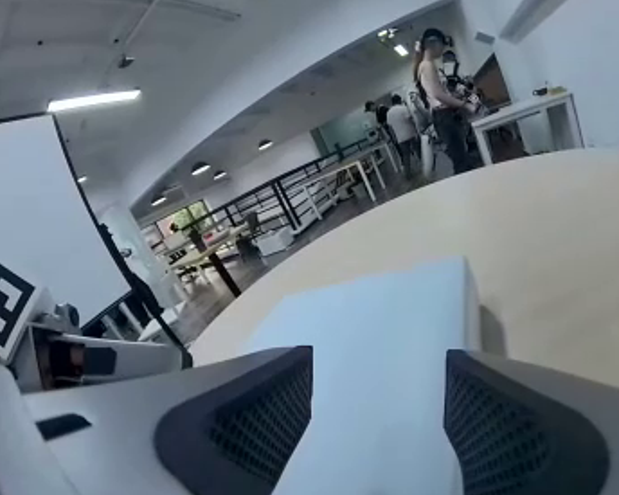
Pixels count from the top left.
Q1. Along the viewing direction, how far away is point <565, 71>? A rough figure will do.
A1. 110 centimeters

Q2. point <369, 51> further than 700 centimeters from cam
A2. no

Q3. Which has the lower depth value, point <342, 434> or the folder @ <371, 330>?
A3. point <342, 434>

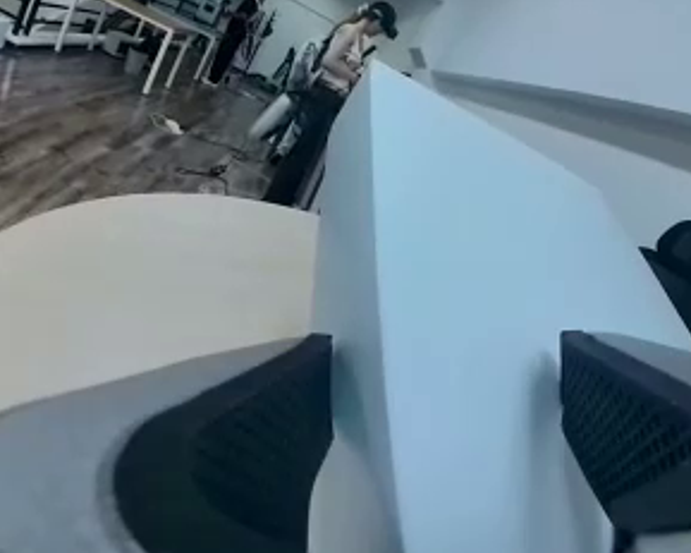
Q4. Along the viewing direction, how far away is point <221, 32>? A rough figure will do.
A4. 443 centimeters

Q5. point <493, 99> further than 300 centimeters from cam
A5. no

Q6. Which has the lower depth value, point <202, 132> or point <335, 58>?
A6. point <335, 58>

